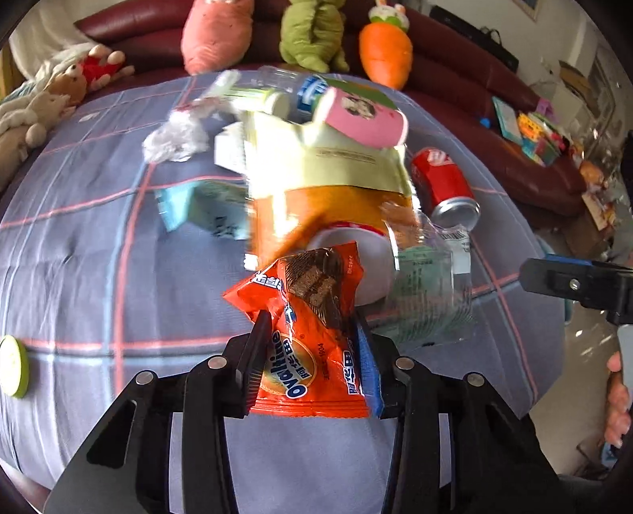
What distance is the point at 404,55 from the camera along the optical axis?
0.69 meters

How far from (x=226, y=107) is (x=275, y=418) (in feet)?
1.05

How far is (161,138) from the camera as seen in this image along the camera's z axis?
0.20 m

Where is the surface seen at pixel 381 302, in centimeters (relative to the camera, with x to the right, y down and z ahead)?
(4.2, 3.0, 15.5)

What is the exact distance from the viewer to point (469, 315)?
0.14 metres

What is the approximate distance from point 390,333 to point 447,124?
0.85 m

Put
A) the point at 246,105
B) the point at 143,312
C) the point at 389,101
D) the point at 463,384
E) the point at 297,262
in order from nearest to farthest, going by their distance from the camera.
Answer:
1. the point at 463,384
2. the point at 297,262
3. the point at 143,312
4. the point at 246,105
5. the point at 389,101

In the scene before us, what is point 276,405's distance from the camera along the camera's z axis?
3.54 inches

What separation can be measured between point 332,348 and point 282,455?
80 millimetres

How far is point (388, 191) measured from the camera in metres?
0.16

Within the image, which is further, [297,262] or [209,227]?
[209,227]

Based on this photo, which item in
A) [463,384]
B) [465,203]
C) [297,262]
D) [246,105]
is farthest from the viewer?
[246,105]

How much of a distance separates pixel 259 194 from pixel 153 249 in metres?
0.10

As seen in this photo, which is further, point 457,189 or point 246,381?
point 457,189

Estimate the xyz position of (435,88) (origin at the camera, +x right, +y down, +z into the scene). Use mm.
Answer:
(587, -819, 888)

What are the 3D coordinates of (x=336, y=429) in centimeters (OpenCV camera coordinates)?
(1.3, 10.3, 12.0)

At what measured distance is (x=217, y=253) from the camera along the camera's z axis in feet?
0.56

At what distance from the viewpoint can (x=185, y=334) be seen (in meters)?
0.13

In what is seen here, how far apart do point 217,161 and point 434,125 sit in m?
0.45

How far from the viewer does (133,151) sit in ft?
0.73

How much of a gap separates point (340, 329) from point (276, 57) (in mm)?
1014

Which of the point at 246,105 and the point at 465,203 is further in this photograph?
the point at 246,105

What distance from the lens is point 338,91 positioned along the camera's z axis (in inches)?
8.22
